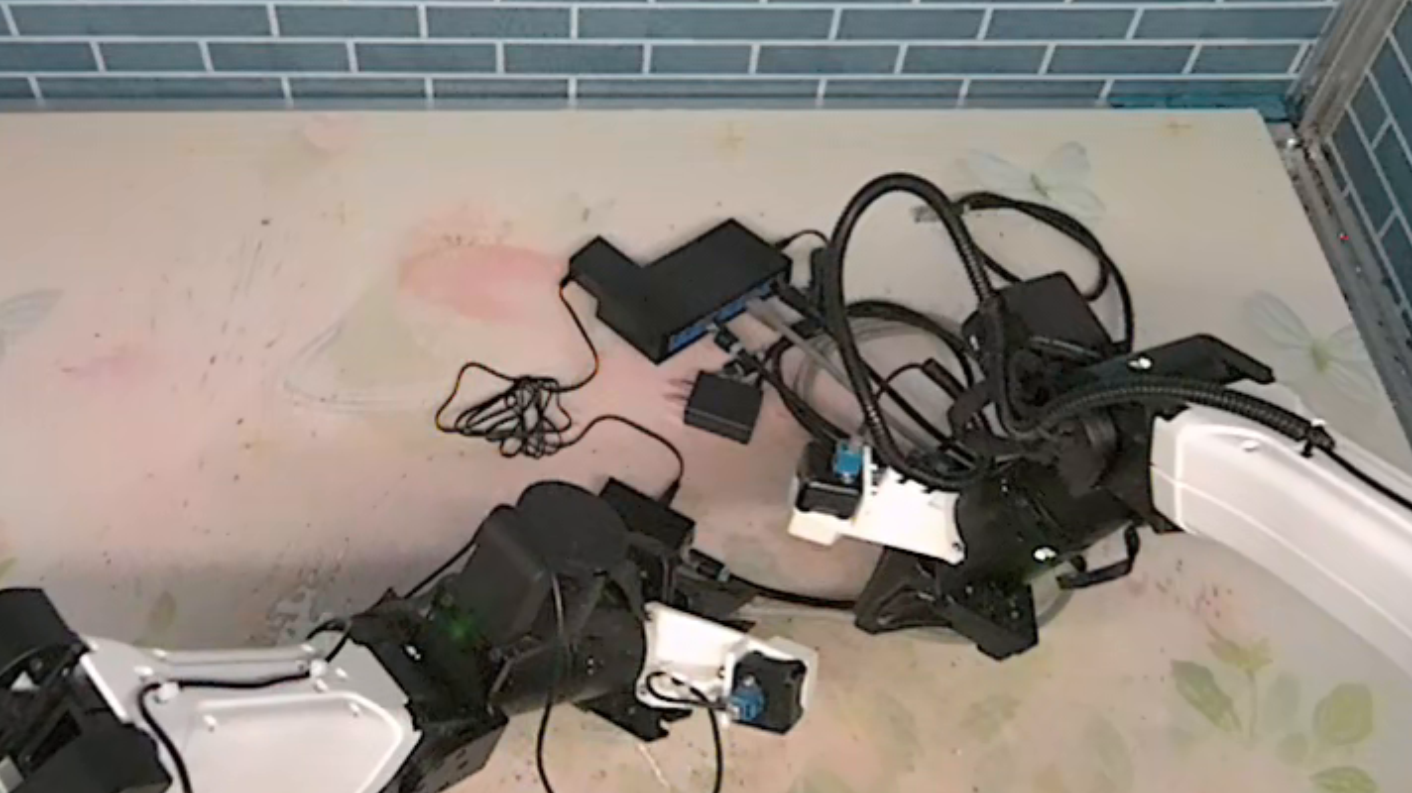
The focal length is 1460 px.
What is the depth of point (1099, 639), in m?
0.931
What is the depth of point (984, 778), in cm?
88.0
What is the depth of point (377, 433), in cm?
103.7
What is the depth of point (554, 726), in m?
0.898
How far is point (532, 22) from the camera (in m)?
1.219
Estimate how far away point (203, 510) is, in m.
1.010
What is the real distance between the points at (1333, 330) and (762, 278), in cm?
43.6
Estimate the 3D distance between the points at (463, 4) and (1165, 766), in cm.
74.9
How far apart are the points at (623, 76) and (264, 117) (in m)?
0.308
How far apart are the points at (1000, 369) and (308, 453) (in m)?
0.497
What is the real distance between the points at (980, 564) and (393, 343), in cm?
48.4
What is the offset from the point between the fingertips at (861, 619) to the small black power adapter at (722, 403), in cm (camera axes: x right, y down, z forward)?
-6.1, -10.5, 18.5
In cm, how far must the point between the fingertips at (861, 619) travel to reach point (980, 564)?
11.0
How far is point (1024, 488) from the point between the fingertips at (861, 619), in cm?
15.3
